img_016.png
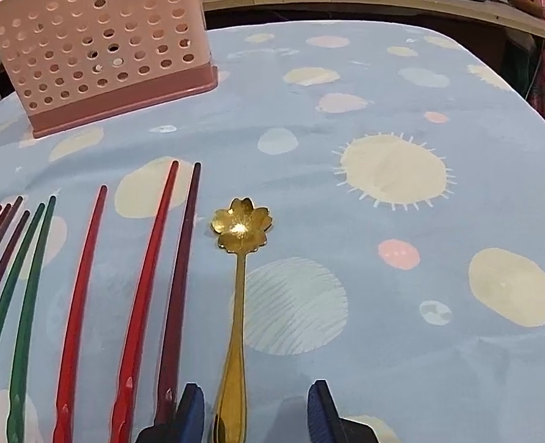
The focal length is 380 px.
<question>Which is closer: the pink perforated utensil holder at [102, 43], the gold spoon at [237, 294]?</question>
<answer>gold spoon</answer>
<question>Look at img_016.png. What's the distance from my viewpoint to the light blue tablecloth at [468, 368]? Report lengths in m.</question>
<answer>0.122</answer>
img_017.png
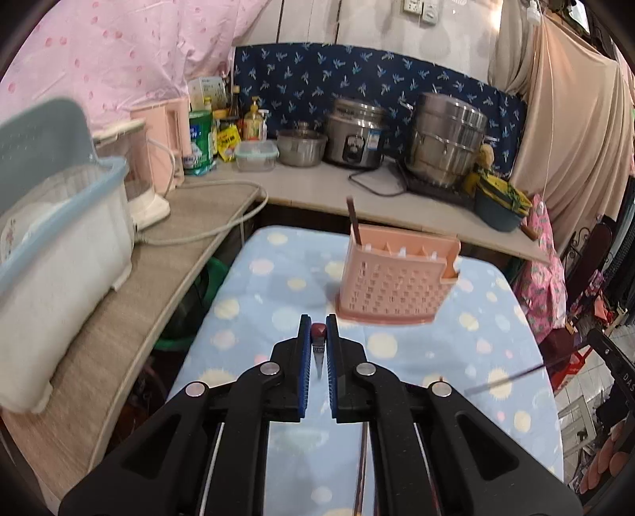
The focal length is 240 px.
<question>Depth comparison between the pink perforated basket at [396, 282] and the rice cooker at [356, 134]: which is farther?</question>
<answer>rice cooker</answer>
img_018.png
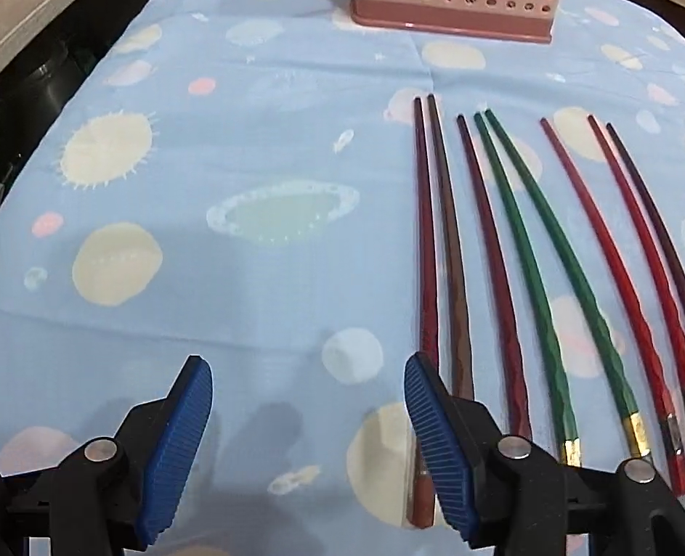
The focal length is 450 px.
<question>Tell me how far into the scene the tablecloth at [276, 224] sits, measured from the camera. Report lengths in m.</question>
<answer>0.211</answer>
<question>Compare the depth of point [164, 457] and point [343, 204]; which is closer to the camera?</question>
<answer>point [164, 457]</answer>
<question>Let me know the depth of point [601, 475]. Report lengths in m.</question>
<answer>0.074</answer>
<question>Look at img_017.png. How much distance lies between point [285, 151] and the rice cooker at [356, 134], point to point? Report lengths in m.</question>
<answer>0.254</answer>
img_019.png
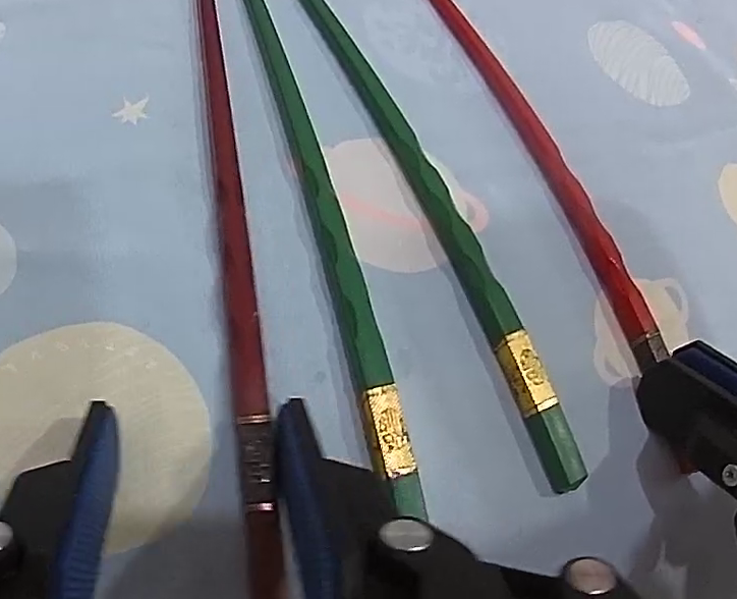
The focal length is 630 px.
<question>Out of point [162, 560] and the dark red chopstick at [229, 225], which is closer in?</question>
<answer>point [162, 560]</answer>
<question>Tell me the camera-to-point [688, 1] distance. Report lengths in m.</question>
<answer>0.265</answer>
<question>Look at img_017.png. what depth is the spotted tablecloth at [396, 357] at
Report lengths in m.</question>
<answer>0.343</answer>
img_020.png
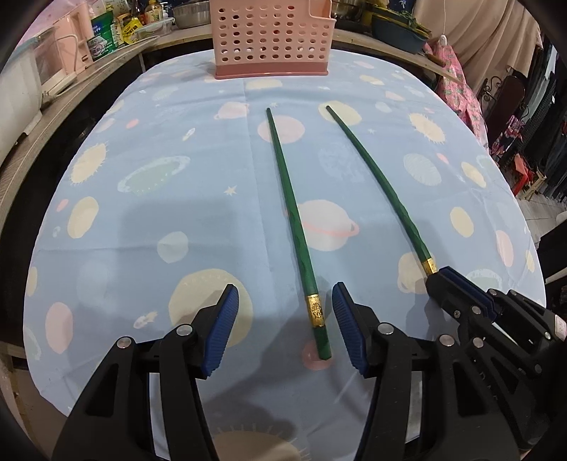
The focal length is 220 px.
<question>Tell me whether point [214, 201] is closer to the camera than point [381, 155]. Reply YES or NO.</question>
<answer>YES</answer>
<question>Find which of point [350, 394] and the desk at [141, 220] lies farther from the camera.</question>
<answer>desk at [141, 220]</answer>
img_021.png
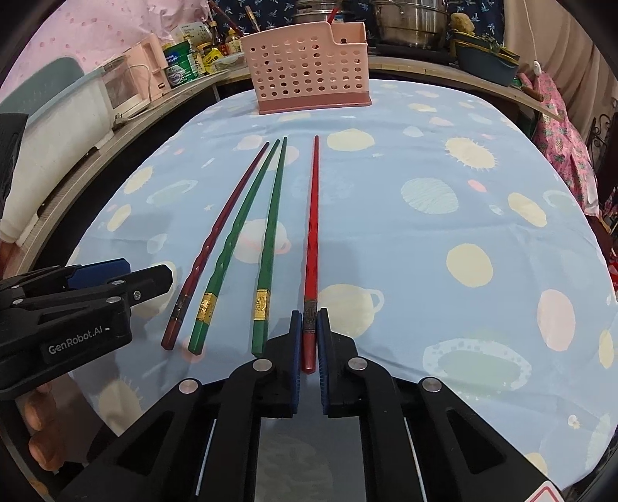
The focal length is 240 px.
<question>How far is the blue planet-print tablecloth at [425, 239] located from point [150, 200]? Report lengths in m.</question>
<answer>0.290</answer>
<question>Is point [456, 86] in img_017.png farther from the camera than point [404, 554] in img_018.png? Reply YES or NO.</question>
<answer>YES</answer>
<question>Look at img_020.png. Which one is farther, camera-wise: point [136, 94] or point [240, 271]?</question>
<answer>point [136, 94]</answer>
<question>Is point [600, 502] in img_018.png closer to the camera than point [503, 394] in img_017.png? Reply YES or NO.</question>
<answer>YES</answer>
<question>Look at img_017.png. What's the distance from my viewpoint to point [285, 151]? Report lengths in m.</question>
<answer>0.790</answer>
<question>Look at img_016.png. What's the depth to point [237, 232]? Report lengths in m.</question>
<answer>0.175</answer>
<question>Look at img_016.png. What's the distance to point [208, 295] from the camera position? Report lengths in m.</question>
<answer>0.158</answer>
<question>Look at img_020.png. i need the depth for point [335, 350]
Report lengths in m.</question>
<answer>0.112</answer>
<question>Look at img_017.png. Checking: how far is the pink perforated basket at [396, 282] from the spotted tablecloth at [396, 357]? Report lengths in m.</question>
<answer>0.120</answer>
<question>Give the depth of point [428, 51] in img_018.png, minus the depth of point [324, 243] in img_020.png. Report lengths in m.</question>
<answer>0.157</answer>
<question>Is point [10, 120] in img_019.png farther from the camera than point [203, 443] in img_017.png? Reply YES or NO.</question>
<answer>YES</answer>
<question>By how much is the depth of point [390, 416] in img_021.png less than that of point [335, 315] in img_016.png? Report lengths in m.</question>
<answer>0.093</answer>
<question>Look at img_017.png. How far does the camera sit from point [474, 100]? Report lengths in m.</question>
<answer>0.790</answer>
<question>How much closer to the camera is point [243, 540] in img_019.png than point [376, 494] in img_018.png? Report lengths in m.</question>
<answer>0.033</answer>
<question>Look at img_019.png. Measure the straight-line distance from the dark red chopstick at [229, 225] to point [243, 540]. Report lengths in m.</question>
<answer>0.072</answer>
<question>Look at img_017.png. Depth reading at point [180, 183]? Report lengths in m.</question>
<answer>0.578</answer>
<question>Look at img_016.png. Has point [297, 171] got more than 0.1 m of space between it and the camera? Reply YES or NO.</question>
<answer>YES</answer>
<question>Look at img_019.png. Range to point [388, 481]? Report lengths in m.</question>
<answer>0.128</answer>
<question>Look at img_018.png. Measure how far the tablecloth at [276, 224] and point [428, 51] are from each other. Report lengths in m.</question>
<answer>0.197</answer>
